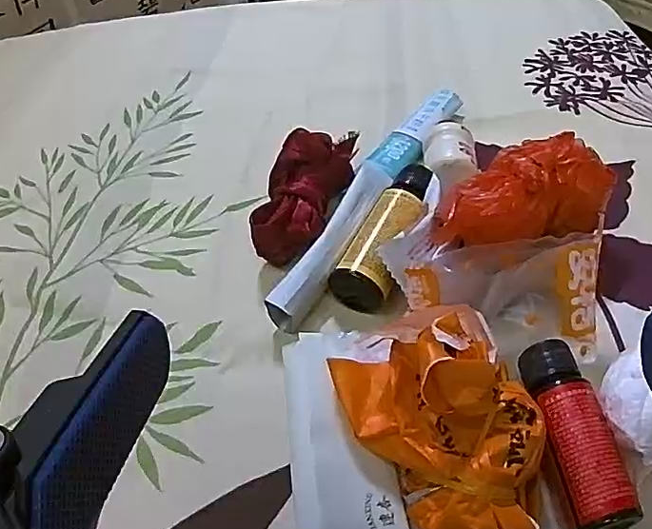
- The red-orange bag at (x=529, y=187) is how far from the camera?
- 0.203 metres
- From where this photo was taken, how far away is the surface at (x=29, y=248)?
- 0.278 metres
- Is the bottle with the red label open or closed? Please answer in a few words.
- Closed with a black cap.
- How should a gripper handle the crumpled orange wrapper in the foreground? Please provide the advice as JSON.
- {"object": "crumpled orange wrapper", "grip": "gentle", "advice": "Grasp a gathered section and lift slowly to avoid tearing it or disturbing nearby items."}
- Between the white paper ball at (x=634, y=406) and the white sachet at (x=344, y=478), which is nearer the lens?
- The white paper ball
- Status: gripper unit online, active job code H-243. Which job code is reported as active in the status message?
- The active job code is H-243.
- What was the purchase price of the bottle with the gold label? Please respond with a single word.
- Unknown
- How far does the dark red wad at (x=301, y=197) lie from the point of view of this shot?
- 0.253 metres
